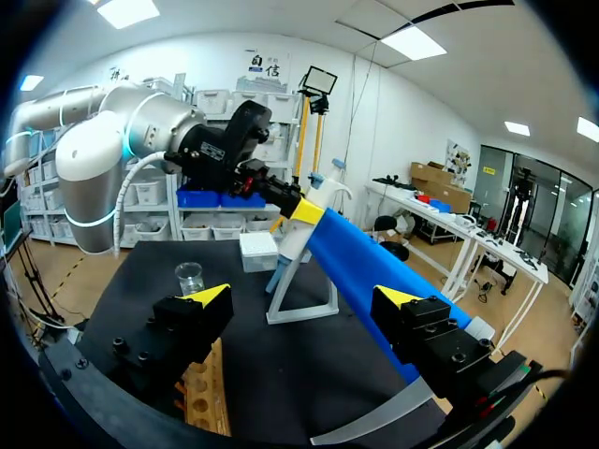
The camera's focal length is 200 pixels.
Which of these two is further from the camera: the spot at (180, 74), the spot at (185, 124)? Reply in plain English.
The spot at (180, 74) is more distant.

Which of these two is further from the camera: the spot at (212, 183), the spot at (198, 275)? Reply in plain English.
The spot at (198, 275) is more distant.

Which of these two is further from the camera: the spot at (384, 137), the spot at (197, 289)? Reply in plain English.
The spot at (384, 137) is more distant.

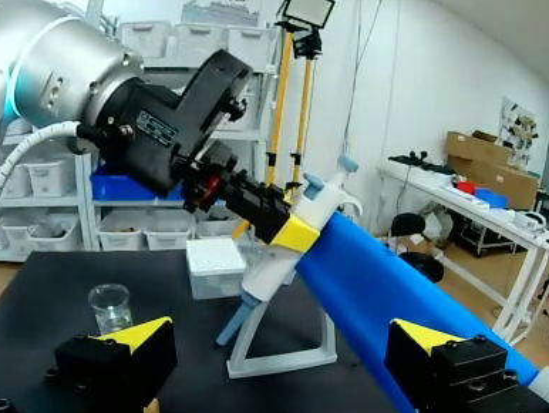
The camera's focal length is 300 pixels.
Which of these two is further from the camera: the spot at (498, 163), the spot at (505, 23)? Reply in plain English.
The spot at (498, 163) is more distant.

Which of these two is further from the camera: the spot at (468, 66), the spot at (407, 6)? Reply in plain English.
The spot at (468, 66) is more distant.

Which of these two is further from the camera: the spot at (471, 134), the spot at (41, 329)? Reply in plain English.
The spot at (471, 134) is more distant.

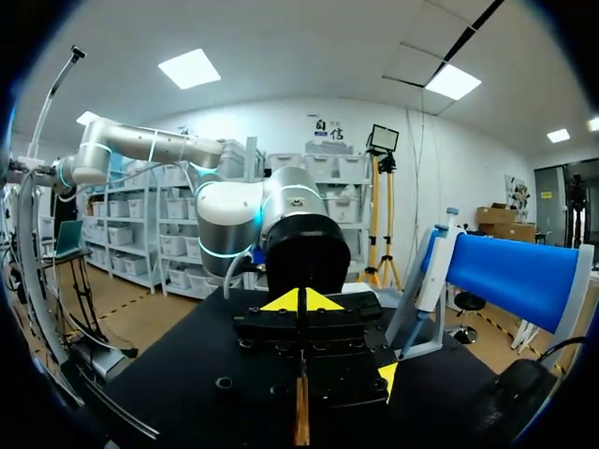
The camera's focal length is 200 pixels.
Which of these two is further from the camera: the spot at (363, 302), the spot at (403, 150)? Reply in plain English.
The spot at (403, 150) is more distant.

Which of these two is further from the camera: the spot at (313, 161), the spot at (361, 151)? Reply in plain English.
The spot at (361, 151) is more distant.

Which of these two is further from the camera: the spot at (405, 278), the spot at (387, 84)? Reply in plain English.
The spot at (405, 278) is more distant.

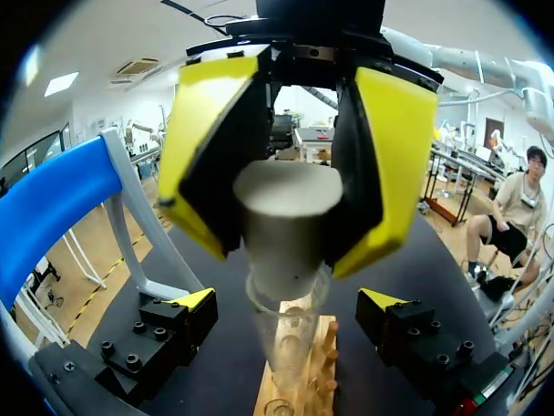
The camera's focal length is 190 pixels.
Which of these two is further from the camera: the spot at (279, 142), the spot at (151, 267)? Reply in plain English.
The spot at (279, 142) is more distant.

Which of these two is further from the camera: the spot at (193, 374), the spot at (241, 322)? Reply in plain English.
The spot at (241, 322) is more distant.

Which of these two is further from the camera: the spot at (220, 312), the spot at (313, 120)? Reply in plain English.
The spot at (313, 120) is more distant.

